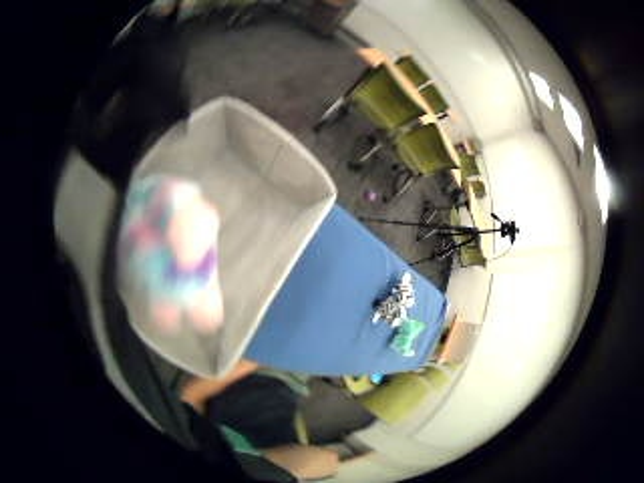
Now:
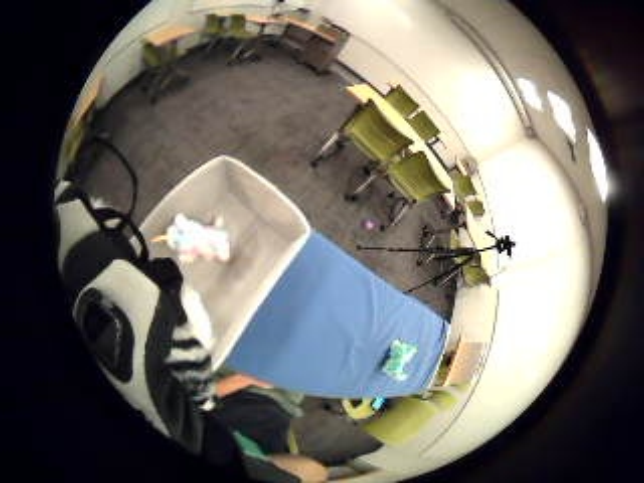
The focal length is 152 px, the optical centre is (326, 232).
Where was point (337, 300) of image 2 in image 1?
[350, 274]
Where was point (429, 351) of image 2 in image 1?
[431, 327]
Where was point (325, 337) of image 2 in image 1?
[336, 314]
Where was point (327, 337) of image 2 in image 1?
[338, 314]
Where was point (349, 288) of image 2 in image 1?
[362, 261]
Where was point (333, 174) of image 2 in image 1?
[335, 141]
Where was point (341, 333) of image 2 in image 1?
[353, 309]
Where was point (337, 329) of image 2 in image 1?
[349, 305]
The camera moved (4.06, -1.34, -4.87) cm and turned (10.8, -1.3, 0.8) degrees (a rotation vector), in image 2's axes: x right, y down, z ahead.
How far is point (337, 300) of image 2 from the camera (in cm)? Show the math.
Same point in image 1: (350, 274)
Lens distortion: small
With the camera's turn undone = (350, 274) rotated by (-10.8, 1.3, -0.8) degrees = (356, 307)
Shift in x = 356 - 337 = 19 px
Pixels from centre = 356 - 326 = 30 px
Depth = (focal length × move right - pixels from centre × move ahead) / shift = (152 × 4.06 - 30 × (-4.87)) / 19 = (617.12 - (-146.1)) / 19 = 763.22 / 19 = 40.2 cm
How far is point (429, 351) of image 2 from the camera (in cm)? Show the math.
Same point in image 1: (431, 327)
Lens distortion: too large to triangulate
Depth ≈ 44.0 cm
